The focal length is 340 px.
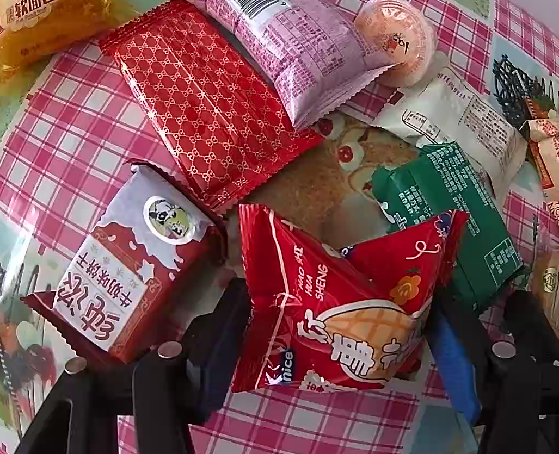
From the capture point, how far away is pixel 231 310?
9.8 centimetres

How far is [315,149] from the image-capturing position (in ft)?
0.495

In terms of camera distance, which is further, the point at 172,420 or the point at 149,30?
the point at 149,30

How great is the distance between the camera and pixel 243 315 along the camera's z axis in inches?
4.03

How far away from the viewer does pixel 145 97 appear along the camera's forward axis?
137 millimetres

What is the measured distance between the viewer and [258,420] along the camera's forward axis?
0.123m

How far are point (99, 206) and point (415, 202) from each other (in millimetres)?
136

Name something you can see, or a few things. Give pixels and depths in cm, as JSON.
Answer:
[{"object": "peanut bag", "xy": [339, 305], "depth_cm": 9.4}, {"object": "pink packet", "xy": [290, 37], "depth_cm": 12.8}, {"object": "green packet", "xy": [483, 246], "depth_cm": 12.3}, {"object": "patterned red pouch", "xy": [203, 103], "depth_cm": 13.9}, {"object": "pink checked tablecloth", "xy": [61, 130], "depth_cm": 14.1}, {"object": "dark red milk-candy packet", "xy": [127, 278], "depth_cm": 10.8}]

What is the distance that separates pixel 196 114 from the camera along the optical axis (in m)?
0.138

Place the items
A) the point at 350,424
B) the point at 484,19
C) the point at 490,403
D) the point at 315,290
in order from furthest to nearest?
the point at 484,19 → the point at 350,424 → the point at 315,290 → the point at 490,403

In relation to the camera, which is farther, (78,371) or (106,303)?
(106,303)

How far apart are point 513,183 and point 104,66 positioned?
9.60 inches

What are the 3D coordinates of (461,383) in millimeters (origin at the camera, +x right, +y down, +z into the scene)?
(44, 41, 69)

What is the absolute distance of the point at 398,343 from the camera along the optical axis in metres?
0.092

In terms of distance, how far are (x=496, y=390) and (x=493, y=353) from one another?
0.44 inches

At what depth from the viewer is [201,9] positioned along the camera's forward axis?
14.9 centimetres

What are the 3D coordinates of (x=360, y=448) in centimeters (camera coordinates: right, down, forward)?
(3.1, 10.0, 12.2)

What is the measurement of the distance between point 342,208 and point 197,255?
0.223 feet
